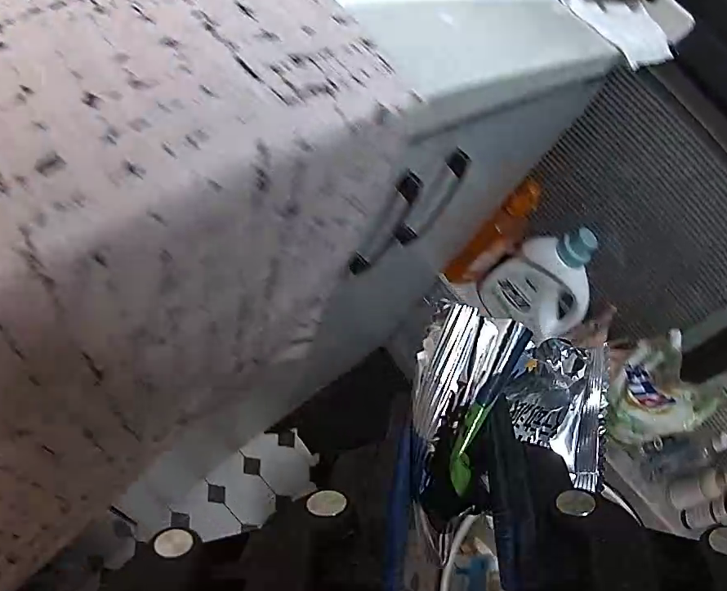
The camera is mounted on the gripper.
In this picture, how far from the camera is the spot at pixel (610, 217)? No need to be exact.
76 centimetres
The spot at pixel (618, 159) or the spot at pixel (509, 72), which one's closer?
The spot at pixel (509, 72)
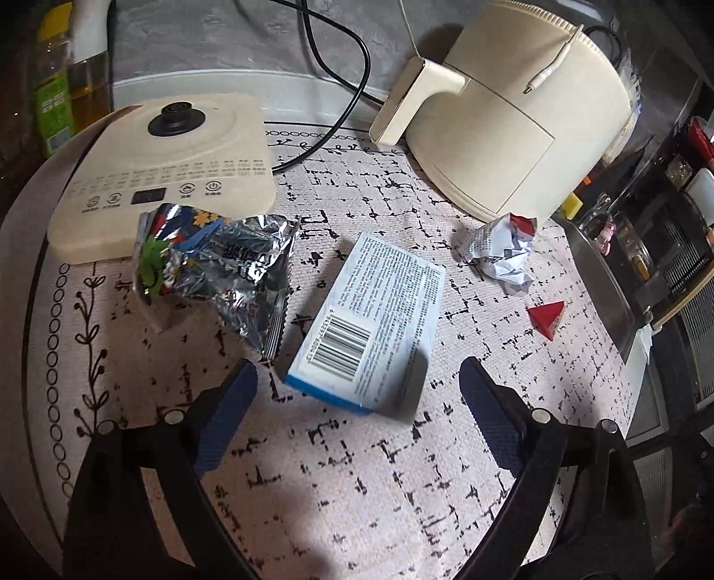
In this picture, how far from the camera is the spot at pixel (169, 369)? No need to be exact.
11 centimetres
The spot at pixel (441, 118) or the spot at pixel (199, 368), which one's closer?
The spot at pixel (199, 368)
